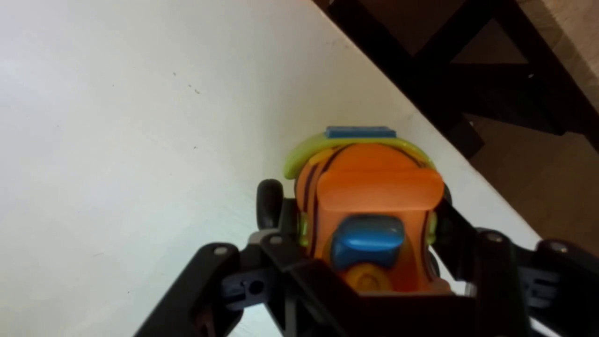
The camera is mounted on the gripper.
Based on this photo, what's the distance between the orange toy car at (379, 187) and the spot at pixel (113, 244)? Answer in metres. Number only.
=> 0.18
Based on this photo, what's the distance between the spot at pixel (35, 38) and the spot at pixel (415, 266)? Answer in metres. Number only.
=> 0.22
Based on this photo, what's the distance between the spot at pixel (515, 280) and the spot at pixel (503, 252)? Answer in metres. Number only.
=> 0.02
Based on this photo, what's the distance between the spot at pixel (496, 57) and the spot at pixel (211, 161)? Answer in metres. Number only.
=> 0.92
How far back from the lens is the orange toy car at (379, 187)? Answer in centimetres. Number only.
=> 13
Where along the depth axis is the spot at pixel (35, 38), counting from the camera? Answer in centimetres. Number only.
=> 18
